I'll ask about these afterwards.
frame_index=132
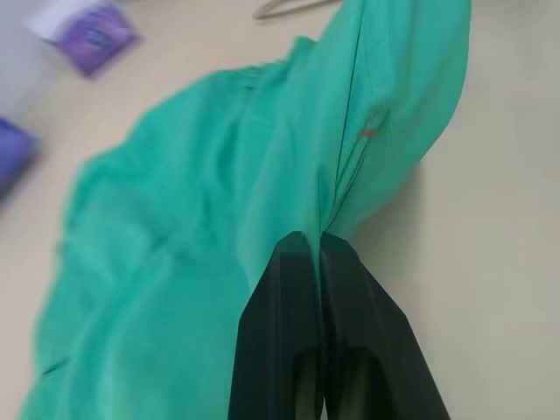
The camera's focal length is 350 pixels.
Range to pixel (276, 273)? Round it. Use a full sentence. Pixel (276, 273) is at a depth of 3in.
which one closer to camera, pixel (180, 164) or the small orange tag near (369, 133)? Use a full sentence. Depth-wise, of pixel (180, 164) and the small orange tag near (369, 133), the nearer is the small orange tag near (369, 133).
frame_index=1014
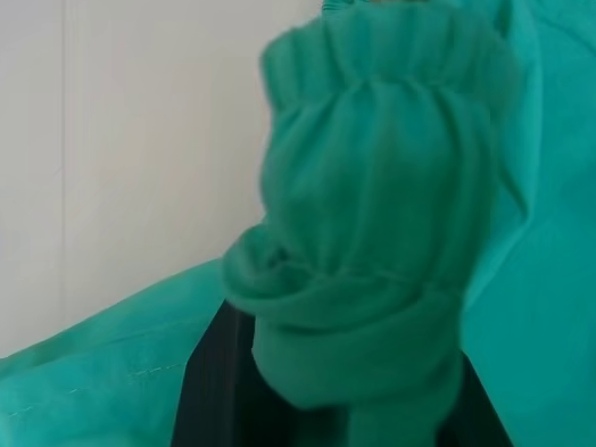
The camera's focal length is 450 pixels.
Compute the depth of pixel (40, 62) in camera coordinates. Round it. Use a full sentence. Pixel (40, 62) sits 12in from the camera.
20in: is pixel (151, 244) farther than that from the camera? No
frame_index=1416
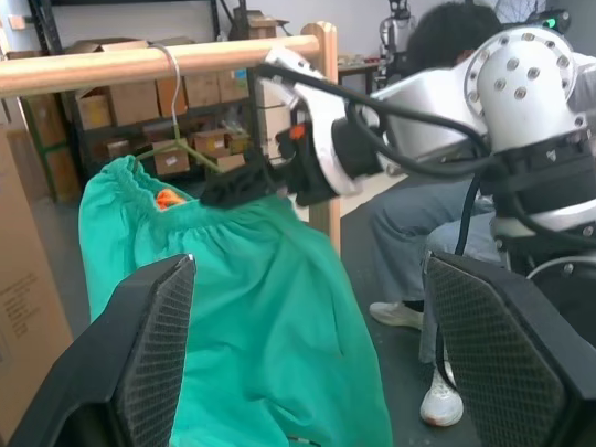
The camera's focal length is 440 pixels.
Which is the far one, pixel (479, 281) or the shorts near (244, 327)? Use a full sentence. Comparing how far pixel (479, 281) and the shorts near (244, 327) are from the camera, the farther is the shorts near (244, 327).
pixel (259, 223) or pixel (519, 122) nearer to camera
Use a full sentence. For pixel (259, 223) versus pixel (519, 122), closer to the camera is pixel (519, 122).
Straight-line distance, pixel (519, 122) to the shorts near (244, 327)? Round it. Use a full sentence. Pixel (519, 122) and the shorts near (244, 327) sit about 10in from each other.
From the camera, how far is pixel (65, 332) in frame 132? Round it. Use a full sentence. Pixel (65, 332) in frame 132 is at a depth of 9in.
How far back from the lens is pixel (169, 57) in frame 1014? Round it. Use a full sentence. The image puts pixel (169, 57) in frame 1014 at a depth of 11in.
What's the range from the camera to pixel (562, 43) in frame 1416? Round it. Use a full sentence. Pixel (562, 43) in frame 1416 sits 10in from the camera.
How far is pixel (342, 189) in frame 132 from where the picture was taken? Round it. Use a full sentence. Pixel (342, 189) in frame 132 has a depth from the camera of 4in.
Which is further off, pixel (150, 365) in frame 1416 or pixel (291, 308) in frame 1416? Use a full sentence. Between pixel (150, 365) in frame 1416 and pixel (291, 308) in frame 1416, the one lying at greater depth is pixel (291, 308) in frame 1416.
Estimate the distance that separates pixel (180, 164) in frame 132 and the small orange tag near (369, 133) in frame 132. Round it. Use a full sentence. A straight line from pixel (180, 164) in frame 132 to the small orange tag near (369, 133) in frame 132 would be 8in long.
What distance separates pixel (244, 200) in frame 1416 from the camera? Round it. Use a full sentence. The distance between the lens and pixel (244, 200) in frame 1416 is 12in.
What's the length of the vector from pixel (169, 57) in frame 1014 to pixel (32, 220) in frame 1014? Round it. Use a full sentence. The estimated distance from pixel (32, 220) in frame 1014 to pixel (169, 57) in frame 1014 is 5in.
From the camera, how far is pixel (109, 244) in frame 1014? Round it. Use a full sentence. The scene depth at pixel (109, 244) in frame 1014 is 9in.
